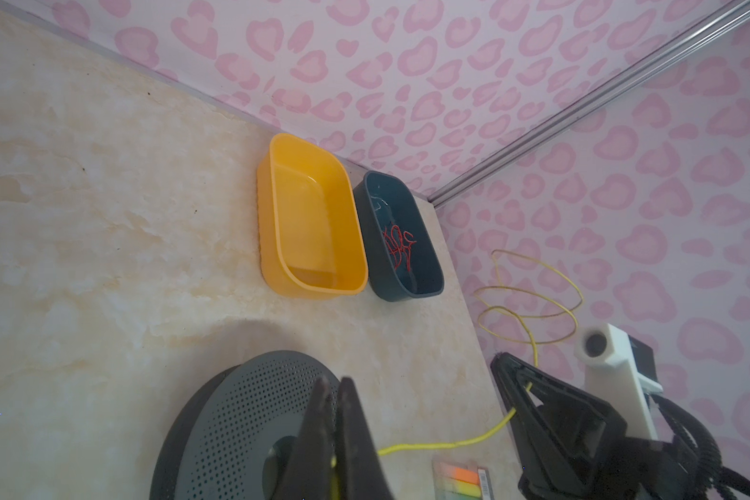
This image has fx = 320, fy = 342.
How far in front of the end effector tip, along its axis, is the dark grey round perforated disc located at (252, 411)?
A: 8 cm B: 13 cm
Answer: B
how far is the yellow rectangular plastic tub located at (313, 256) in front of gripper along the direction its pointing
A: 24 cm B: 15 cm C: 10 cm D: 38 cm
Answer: D
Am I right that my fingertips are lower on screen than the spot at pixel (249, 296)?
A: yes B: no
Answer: A
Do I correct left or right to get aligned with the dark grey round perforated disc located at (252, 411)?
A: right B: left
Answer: B
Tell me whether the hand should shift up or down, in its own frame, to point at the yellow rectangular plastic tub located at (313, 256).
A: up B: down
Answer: B
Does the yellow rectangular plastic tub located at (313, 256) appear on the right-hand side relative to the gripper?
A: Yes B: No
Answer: B
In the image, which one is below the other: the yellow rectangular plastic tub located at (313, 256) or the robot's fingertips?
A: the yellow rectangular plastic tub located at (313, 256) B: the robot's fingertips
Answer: B
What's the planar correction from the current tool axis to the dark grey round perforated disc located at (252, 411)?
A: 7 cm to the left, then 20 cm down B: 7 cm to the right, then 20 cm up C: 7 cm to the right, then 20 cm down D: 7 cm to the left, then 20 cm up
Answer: A
